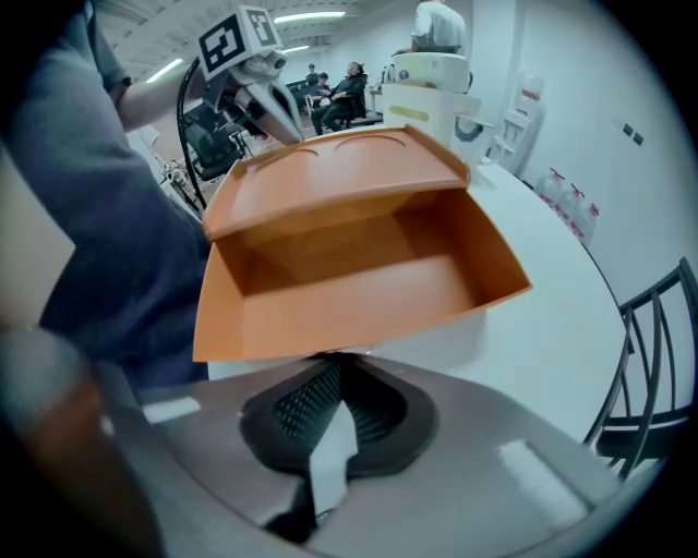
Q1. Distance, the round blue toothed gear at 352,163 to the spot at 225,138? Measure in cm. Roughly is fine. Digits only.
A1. Can't see any round blue toothed gear.

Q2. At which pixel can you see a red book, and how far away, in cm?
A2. No red book in view.

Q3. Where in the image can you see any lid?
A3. 339,164

